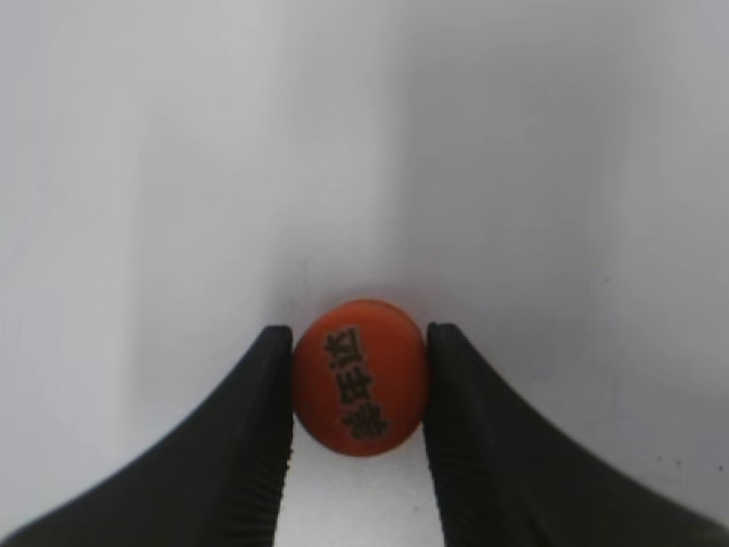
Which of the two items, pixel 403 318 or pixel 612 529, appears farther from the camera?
pixel 403 318

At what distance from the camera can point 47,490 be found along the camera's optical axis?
14.1 cm

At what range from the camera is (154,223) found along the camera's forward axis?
13.6 centimetres

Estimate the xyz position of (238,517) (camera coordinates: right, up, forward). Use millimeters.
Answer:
(-16, -32, 68)

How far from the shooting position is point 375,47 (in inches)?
5.06

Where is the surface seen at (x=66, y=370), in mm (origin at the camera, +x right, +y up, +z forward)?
(-74, -29, 139)

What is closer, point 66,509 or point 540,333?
point 66,509

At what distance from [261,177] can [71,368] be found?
0.221 feet

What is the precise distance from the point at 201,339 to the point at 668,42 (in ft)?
0.409

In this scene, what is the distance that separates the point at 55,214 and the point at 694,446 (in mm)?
158

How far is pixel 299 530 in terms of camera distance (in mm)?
134

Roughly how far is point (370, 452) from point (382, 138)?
68 millimetres

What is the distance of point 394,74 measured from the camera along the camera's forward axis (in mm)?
128

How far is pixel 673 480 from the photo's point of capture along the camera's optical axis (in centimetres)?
12.3

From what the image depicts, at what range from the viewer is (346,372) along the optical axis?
0.362 feet

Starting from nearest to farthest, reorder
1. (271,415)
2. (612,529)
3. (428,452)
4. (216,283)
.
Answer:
(612,529)
(271,415)
(428,452)
(216,283)

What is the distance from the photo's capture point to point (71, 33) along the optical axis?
13.7 centimetres

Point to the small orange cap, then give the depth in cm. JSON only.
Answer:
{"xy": [359, 377], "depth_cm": 11.0}
